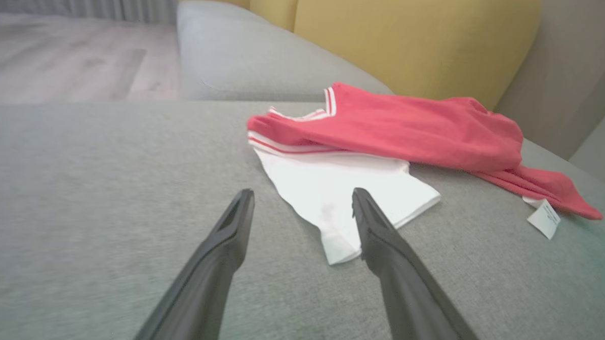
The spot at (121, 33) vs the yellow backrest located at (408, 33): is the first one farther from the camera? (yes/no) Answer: yes
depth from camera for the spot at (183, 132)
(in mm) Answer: 244 millimeters
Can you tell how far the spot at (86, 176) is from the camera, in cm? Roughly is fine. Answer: 17 centimeters
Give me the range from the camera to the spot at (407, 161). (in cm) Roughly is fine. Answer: 24 centimeters
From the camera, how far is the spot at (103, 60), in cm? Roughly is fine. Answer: 151 centimeters
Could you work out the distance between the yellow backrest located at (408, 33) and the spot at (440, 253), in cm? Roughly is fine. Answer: 73 centimeters
